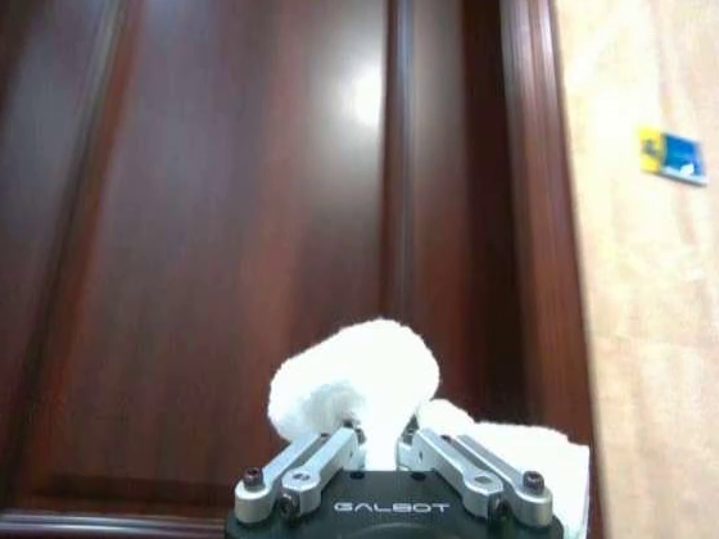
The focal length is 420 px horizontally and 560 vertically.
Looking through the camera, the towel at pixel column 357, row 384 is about eighteen centimetres away.
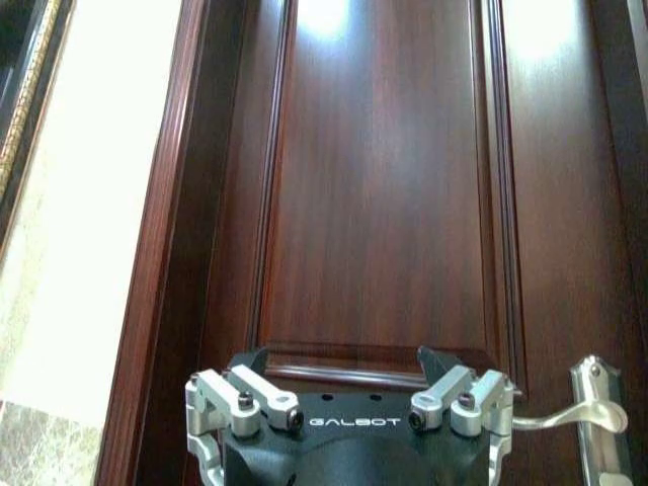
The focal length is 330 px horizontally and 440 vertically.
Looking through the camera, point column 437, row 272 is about forty-eight centimetres away.
